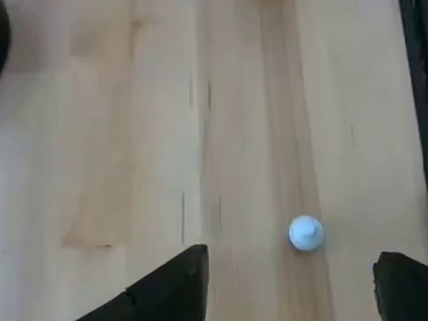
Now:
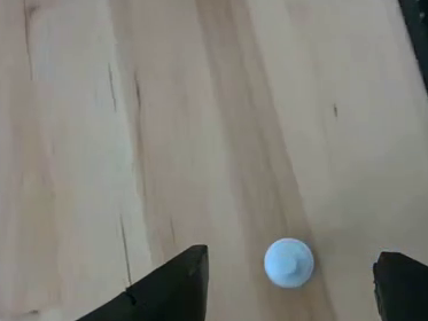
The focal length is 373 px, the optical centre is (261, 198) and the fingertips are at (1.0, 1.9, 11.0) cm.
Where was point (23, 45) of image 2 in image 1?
[127, 50]
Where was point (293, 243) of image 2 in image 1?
[310, 219]
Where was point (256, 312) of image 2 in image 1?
[274, 268]
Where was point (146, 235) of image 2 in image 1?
[200, 203]
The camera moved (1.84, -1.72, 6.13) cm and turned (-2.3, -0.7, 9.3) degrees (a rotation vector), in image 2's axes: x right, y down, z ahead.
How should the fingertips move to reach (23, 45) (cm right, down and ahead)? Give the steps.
In image 1: (127, 50)
Lens distortion: small
Without the rotation = (127, 50) rotated by (2.3, 0.7, -9.3) degrees = (106, 57)
Shift in x = 106 − 23 = 83 px
Pixels from centre = 106 − 261 = -155 px
Depth = (focal length × move right − pixels from centre × move ahead) ÷ shift = (373 × 1.84 − (-155) × 6.13) ÷ 83 = (686.32 − (-950.15)) ÷ 83 = 1636.47 ÷ 83 = 19.7 cm
Right of the camera ≈ -12.7 cm
Down from the camera ≈ -8.3 cm
From the fingertips = (right, down, depth) − fingertips = (-12.7, -8.3, 19.7) − (1.0, 1.9, 11.0) = (-13.7, -10.2, 8.7) cm
Between the fingers? no
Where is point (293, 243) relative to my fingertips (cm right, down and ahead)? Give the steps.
In image 1: (310, 219)
Lens distortion: small
Without the rotation = (310, 219) rotated by (2.3, 0.7, -9.3) degrees = (316, 196)
Shift in y = 196 − 243 = -47 px
Pixels from centre = 196 − 198 = -2 px
Depth = (focal length × move down − pixels from centre × move ahead) ÷ shift = (373 × (-1.72) − (-2) × 6.13) ÷ (-47) = (-641.56 − (-12.26)) ÷ (-47) = -629.3 ÷ (-47) = 13.4 cm
Right of the camera = (x − centre x) × depth ÷ focal length = (293 − 261) × 13.4 ÷ 373 = 1.1 cm
Down from the camera = (y − centre y) × depth ÷ focal length = (243 − 198) × 13.4 ÷ 373 = 1.6 cm
From the fingertips = (right, down, depth) − fingertips = (1.1, 1.6, 13.4) − (1.0, 1.9, 11.0) = (0.1, -0.3, 2.4) cm
Between the fingers? no
